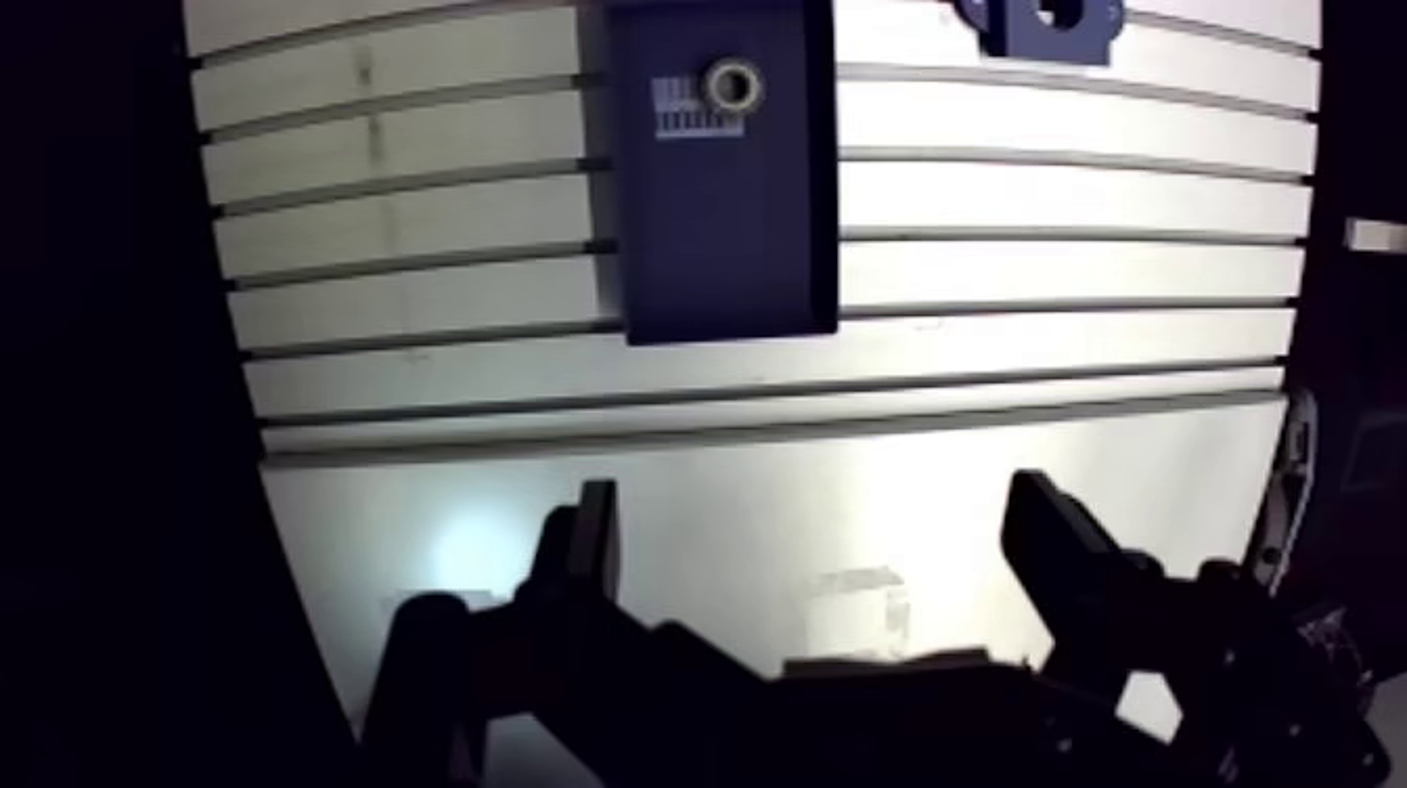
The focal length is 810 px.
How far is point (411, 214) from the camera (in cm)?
46.0
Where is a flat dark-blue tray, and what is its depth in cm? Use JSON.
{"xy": [723, 242], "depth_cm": 46.9}
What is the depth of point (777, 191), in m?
0.457
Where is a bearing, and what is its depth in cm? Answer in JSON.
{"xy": [733, 86], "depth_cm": 43.0}
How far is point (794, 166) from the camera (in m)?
0.452
